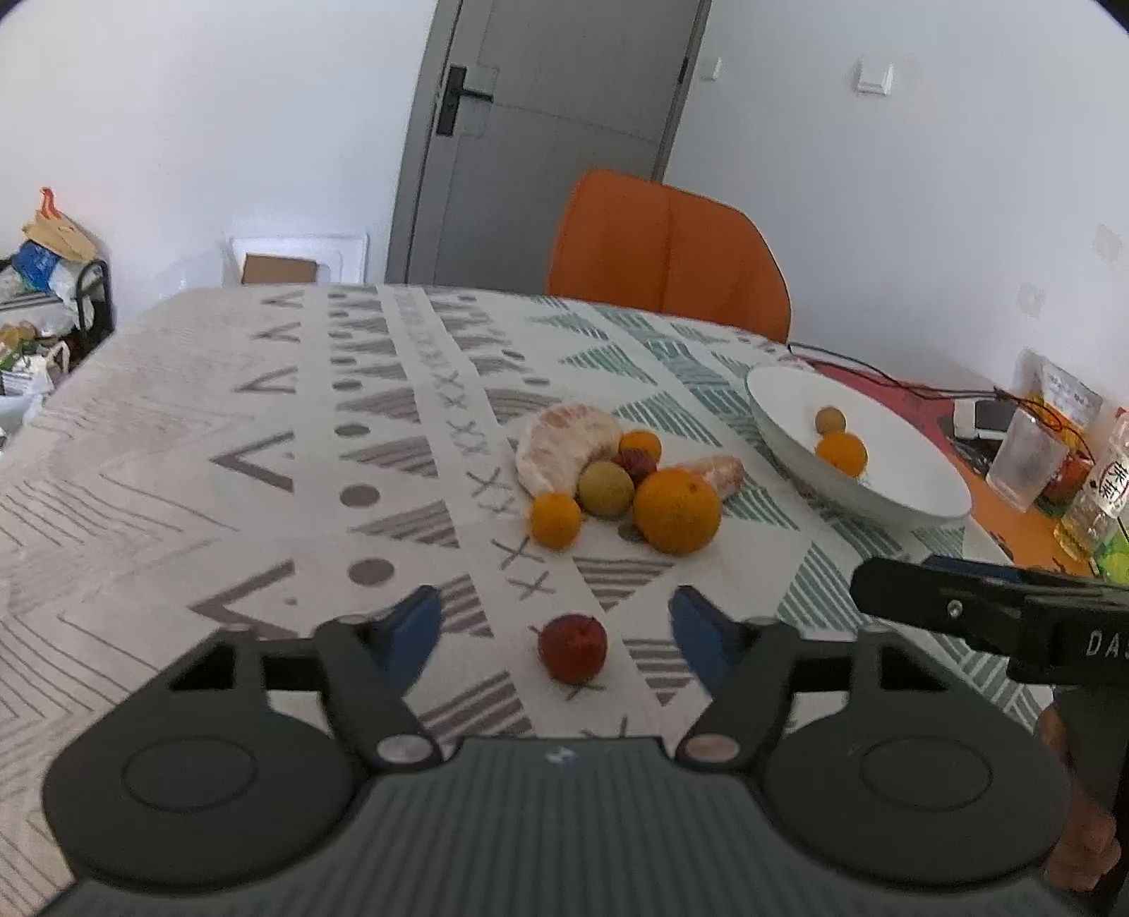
Prompt: On screen, must the yellow-green fruit at 605,492 move down or up to reach the small red fruit at 574,641?
Response: down

Prompt: Is the small red fruit at 574,641 narrow enough to fit between fingers that open to 5 centimeters?
Response: Yes

Prompt: Would the yellow-green fruit at 605,492 turn out too wide for fingers spreading to 6 centimeters?
Response: No

